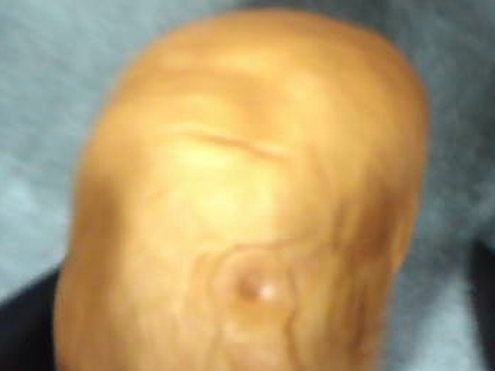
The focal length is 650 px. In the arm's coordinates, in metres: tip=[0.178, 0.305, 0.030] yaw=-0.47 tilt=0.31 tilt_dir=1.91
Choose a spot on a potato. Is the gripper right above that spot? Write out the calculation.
Potato: at (245, 243)
Going straight down, the gripper lands at: (288, 265)
Error right in the picture ≈ 0.004 m
Error up in the picture ≈ 0.021 m
Picture right, in the arm's axes = (cos(yaw), sin(yaw)) = (cos(-0.47), sin(-0.47)) = (0.892, -0.453)
Picture up, in the arm's axes = (-sin(yaw), cos(yaw)) = (0.453, 0.892)
Move = error right · picture right + error up · picture up = 0.004 · (0.892, -0.453) + 0.021 · (0.453, 0.892) = (0.013, 0.017) m
Target = tip + move = (0.178, 0.305) + (0.013, 0.017) = (0.191, 0.322) m
Length of the move = √(0.013² + 0.017²) = 0.021 m
Lined up (within 0.02 m)? 0.021 ≥ 0.02, so no
